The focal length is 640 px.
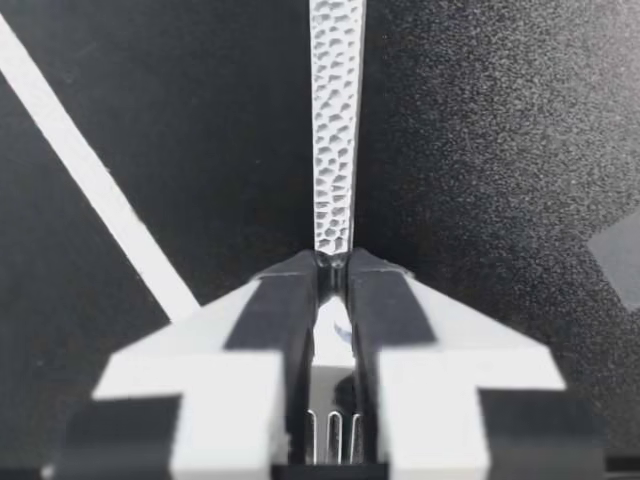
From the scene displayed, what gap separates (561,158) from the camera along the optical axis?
15.1cm

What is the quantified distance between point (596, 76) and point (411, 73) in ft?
0.139

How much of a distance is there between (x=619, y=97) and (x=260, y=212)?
90 millimetres

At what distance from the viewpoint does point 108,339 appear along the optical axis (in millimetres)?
174

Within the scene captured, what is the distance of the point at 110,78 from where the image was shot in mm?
159

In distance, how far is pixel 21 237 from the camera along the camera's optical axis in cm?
17.1

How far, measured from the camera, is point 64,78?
0.161 meters

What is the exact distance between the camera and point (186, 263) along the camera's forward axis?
6.57 inches

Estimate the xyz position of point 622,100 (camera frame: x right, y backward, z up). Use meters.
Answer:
(0.065, -0.147, 0.031)

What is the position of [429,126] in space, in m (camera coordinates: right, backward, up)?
(0.021, -0.153, 0.026)

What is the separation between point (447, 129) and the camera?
0.500ft

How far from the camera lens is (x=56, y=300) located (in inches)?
6.83

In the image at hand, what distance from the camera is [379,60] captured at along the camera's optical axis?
0.497 feet

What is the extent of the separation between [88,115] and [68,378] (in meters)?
0.073

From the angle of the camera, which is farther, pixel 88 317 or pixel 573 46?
pixel 88 317

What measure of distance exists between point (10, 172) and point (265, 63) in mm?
74

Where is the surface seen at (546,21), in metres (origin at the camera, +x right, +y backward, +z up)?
(0.047, -0.145, 0.049)

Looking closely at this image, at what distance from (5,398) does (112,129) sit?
8.5 cm

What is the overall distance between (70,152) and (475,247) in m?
0.106
